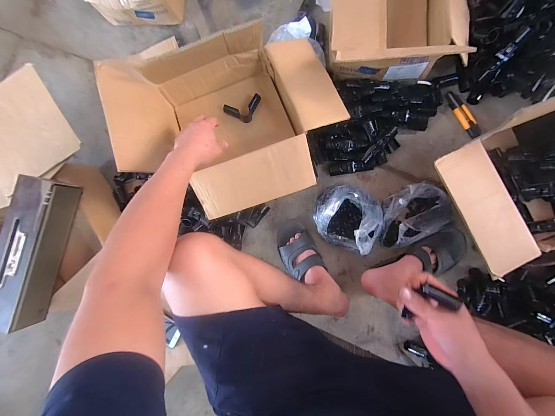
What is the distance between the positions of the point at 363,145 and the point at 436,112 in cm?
22.9

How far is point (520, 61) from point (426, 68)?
0.787ft

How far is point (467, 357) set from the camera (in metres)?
0.313

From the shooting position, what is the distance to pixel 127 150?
0.492 m

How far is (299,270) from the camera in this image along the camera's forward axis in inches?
25.96

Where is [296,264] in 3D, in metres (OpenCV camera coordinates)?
(0.053, 0.163, 0.676)

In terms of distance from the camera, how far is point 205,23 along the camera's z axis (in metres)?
0.840

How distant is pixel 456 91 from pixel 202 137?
76.1cm

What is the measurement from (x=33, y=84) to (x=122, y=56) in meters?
0.297

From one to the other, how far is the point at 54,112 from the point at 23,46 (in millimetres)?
556

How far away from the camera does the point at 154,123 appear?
57.6 cm

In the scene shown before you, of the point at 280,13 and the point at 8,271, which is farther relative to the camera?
the point at 280,13

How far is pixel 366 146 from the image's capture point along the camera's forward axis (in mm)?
693

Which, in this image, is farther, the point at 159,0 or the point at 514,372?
the point at 159,0

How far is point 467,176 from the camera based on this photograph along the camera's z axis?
55.2 cm

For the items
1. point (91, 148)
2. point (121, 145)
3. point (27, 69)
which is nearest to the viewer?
point (121, 145)

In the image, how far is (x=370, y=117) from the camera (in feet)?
2.253

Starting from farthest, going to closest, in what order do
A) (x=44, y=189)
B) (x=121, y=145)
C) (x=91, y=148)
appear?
(x=91, y=148) > (x=44, y=189) > (x=121, y=145)

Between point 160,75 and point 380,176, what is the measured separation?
65.4 centimetres

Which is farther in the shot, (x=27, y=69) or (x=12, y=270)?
(x=27, y=69)

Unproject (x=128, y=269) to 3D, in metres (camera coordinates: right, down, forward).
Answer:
(-0.172, 0.071, 0.273)

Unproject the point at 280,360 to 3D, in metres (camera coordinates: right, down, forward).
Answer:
(0.004, 0.253, 0.393)

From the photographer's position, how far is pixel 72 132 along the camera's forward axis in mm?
666
